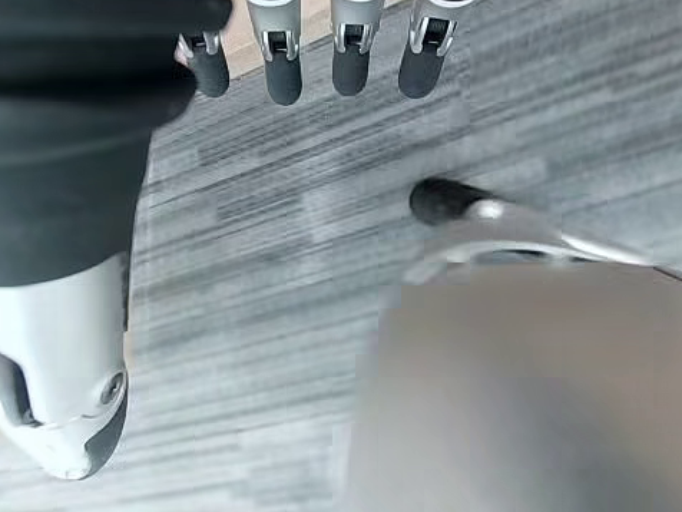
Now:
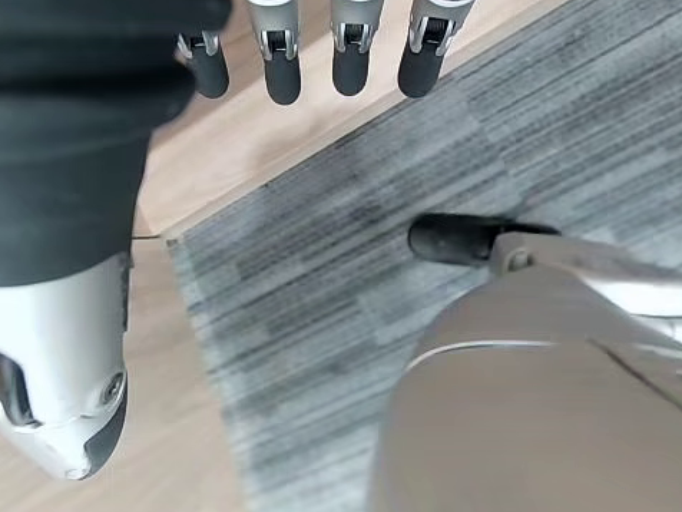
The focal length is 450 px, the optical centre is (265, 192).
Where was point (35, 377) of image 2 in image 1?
on the gripper
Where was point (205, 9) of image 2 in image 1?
on the gripper
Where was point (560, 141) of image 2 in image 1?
[516, 68]
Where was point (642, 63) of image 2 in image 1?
[607, 3]
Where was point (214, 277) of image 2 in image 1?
[176, 160]
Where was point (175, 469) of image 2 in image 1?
hidden
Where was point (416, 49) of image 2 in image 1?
on the gripper
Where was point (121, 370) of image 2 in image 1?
on the gripper
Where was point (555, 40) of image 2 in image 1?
out of view
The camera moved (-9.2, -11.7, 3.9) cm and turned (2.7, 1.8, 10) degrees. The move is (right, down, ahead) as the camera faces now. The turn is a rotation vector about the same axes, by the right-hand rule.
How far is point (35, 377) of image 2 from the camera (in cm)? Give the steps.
Same point in image 1: it moves with the camera, so can't triangulate
Estimated depth: about 7.4 cm
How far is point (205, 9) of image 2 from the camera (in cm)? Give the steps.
Same point in image 1: it moves with the camera, so can't triangulate
Estimated depth: about 6.3 cm
